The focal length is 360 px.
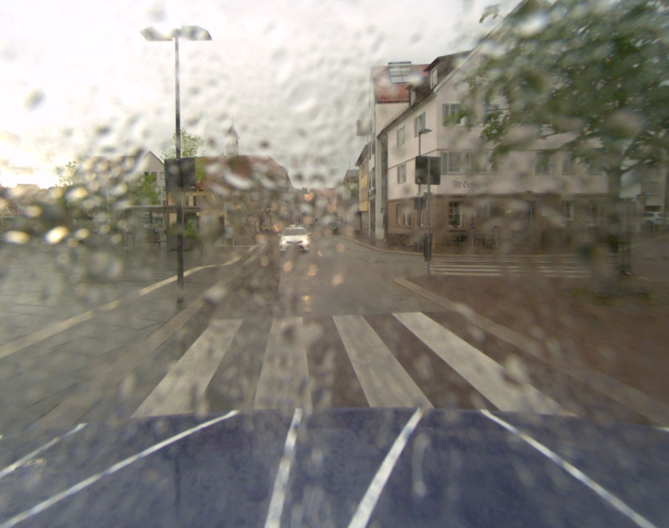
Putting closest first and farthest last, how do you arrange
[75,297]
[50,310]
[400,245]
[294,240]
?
[50,310], [75,297], [294,240], [400,245]

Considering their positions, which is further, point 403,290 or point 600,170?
point 403,290

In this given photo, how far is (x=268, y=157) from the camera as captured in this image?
55.8 m

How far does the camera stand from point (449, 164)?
1960 cm

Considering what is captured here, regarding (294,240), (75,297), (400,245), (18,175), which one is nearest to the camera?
(75,297)

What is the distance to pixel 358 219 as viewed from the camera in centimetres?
6507

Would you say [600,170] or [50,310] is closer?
[50,310]

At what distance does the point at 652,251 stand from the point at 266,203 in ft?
110

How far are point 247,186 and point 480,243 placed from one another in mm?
31437

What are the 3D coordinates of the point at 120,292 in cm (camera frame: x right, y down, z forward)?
(-534, 70, 859)

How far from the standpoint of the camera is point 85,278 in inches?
415

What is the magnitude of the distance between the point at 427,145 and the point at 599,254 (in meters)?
14.9

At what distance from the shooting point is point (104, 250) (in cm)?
2120

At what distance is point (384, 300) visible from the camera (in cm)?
849

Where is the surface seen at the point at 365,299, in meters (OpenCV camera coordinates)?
(0.67, 0.79, 8.51)

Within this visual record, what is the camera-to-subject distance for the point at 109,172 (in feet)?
228

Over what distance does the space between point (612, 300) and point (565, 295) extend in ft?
5.00

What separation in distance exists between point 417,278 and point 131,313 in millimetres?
8058

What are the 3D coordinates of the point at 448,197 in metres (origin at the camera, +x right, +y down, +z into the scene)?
(6.00, -3.64, 19.84)

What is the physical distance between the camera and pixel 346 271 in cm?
1353

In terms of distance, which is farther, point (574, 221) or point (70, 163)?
point (70, 163)

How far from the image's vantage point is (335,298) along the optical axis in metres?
8.69

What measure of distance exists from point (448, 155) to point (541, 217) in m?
6.17
